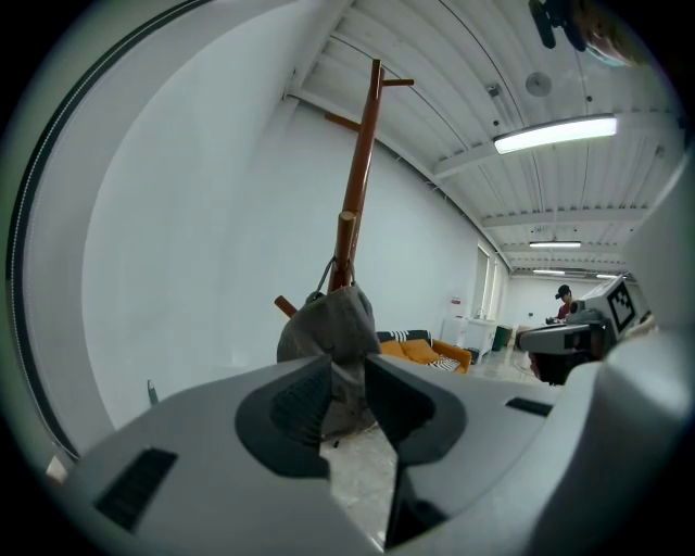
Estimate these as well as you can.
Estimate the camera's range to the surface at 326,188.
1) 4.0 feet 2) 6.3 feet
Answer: 1
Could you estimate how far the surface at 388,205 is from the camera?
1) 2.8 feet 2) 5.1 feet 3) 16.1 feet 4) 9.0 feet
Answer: 2
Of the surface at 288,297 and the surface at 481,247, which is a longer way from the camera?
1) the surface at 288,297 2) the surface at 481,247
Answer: 2
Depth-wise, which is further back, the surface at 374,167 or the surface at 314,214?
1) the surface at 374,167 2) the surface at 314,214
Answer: 1
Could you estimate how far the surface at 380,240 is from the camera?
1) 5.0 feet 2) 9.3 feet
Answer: 1
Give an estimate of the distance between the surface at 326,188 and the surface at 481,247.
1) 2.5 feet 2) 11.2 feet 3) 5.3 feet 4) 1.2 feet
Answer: 2
